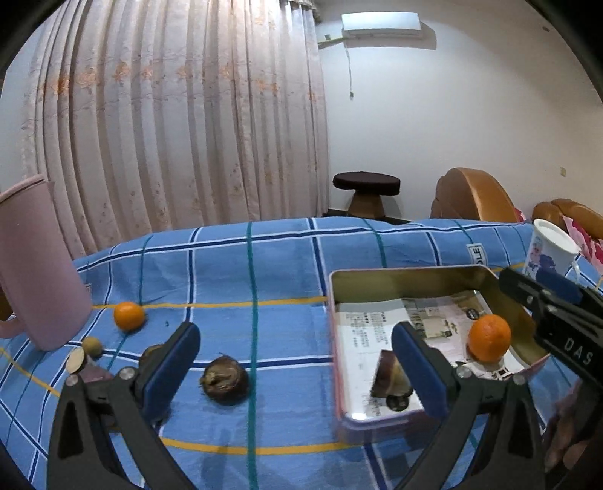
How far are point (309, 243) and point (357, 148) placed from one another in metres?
2.294

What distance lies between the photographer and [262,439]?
0.121 meters

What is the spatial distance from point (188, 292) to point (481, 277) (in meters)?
0.357

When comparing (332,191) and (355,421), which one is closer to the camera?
(355,421)

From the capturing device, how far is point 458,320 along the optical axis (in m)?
0.199

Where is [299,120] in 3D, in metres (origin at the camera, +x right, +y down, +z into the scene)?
(0.042, -1.175, 1.726)

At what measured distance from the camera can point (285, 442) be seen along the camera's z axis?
11.9 centimetres

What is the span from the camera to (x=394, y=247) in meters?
0.259

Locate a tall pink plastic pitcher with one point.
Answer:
(38, 264)

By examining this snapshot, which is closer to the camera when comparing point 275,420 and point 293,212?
point 275,420

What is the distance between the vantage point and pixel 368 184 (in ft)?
5.707

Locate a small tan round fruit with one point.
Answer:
(91,346)

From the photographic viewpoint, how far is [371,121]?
1.957 m

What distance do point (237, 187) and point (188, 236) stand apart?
102.4cm

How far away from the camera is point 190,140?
0.940 meters

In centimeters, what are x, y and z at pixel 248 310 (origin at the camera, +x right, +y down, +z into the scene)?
(-5.0, 5.7, 24.0)

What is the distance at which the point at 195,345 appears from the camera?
0.099 metres

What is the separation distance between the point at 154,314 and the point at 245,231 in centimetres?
15.5
